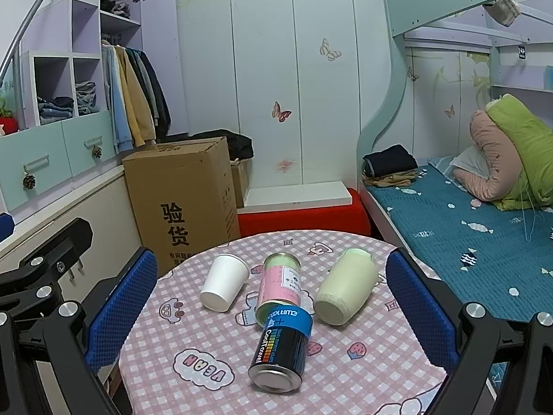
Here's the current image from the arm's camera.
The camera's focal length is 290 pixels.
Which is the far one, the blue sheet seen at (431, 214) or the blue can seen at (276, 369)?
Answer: The blue sheet
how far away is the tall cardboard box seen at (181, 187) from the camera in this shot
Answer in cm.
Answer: 120.9 centimetres
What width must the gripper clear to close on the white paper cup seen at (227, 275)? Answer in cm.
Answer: 6.0 centimetres
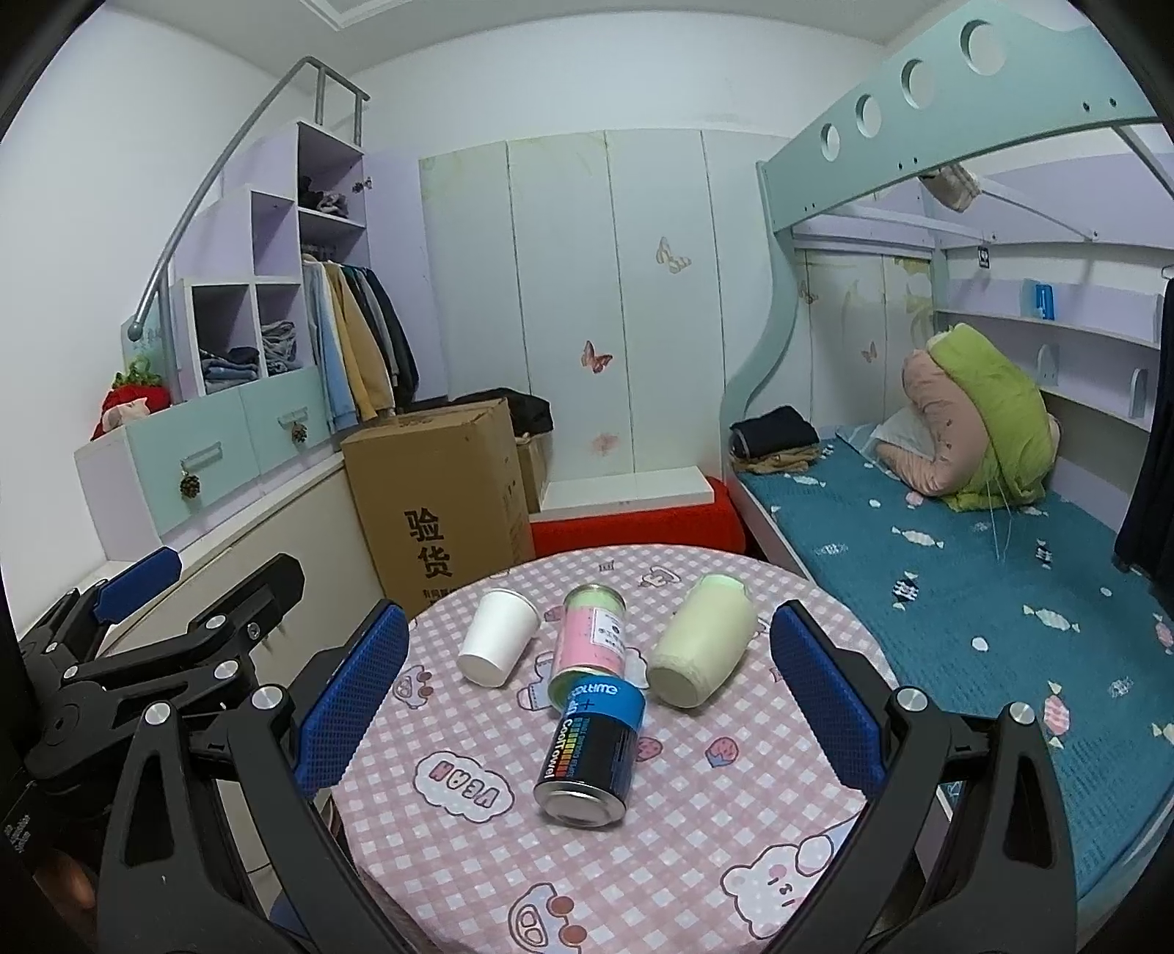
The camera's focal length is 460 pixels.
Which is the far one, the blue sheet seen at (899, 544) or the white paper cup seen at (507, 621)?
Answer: The blue sheet
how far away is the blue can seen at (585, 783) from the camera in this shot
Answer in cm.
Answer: 24.5 centimetres
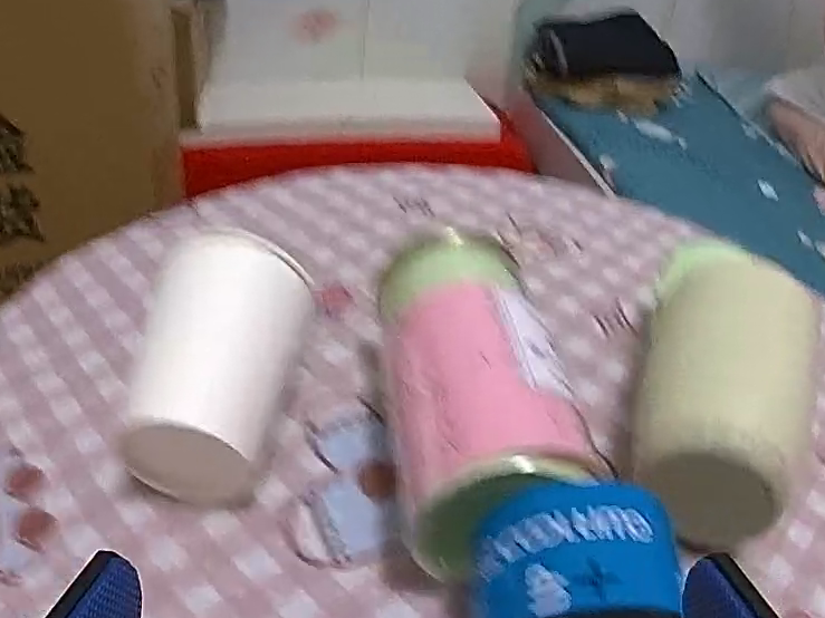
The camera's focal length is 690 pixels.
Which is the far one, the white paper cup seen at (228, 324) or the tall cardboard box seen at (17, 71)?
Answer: The tall cardboard box
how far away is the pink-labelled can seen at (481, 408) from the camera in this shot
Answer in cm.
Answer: 21.4 centimetres
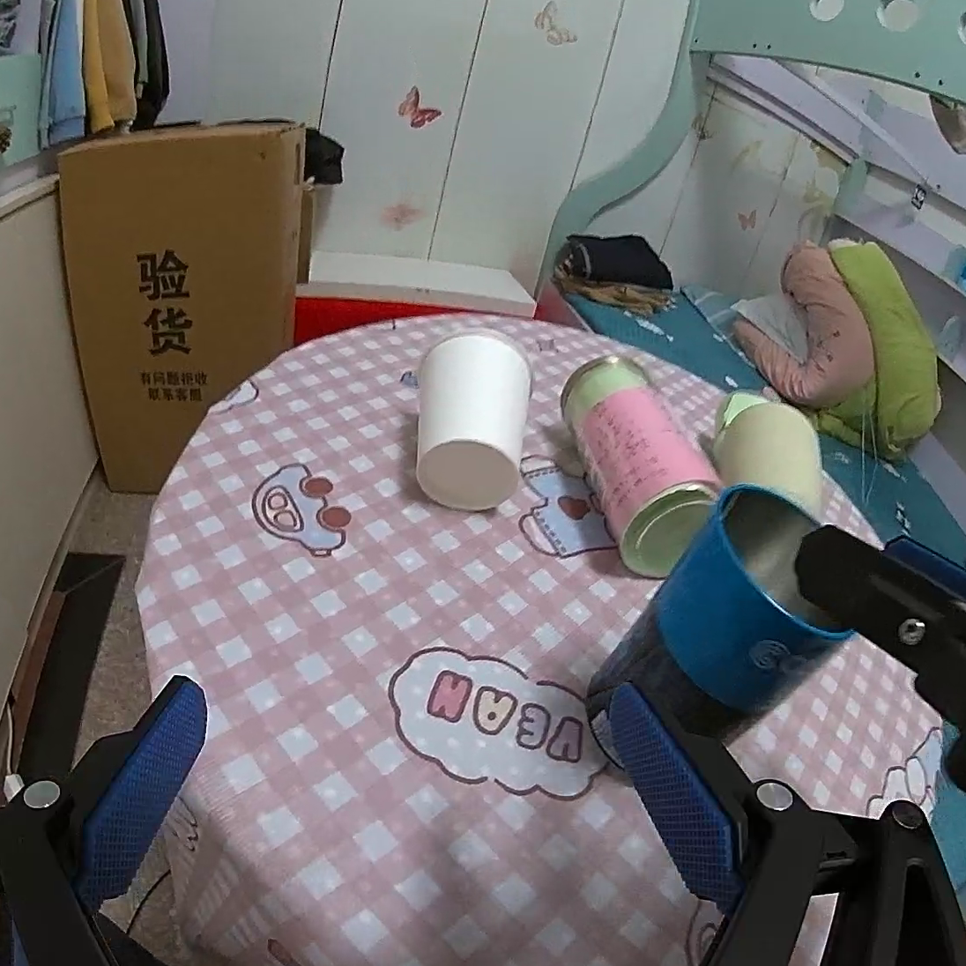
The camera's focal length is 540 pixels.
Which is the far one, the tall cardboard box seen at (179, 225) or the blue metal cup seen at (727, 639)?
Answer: The tall cardboard box
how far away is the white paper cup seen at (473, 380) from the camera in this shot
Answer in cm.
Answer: 28.4 centimetres
